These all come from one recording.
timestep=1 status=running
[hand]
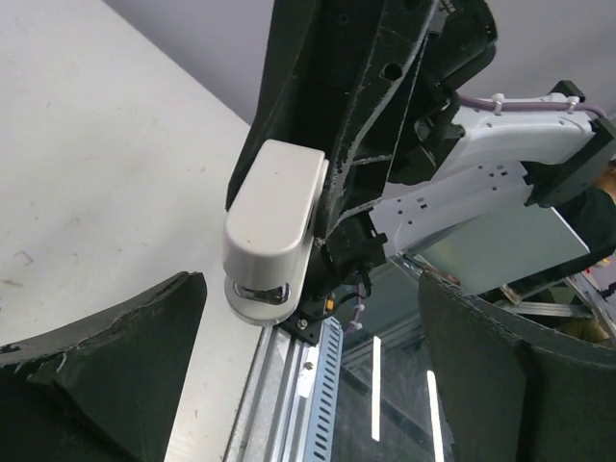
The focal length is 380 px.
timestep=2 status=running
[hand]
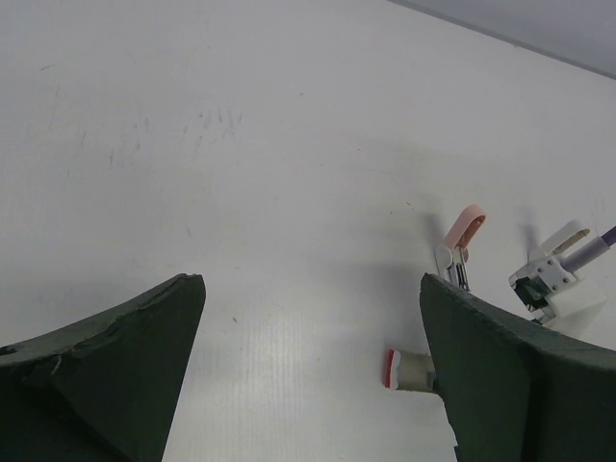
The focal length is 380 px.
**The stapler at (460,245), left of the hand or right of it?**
The stapler at (460,245)? right.

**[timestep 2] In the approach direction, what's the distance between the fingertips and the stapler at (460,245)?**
Around 178 millimeters to go.

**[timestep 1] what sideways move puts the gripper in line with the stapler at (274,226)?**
Roughly 9 millimeters left for the stapler at (274,226).

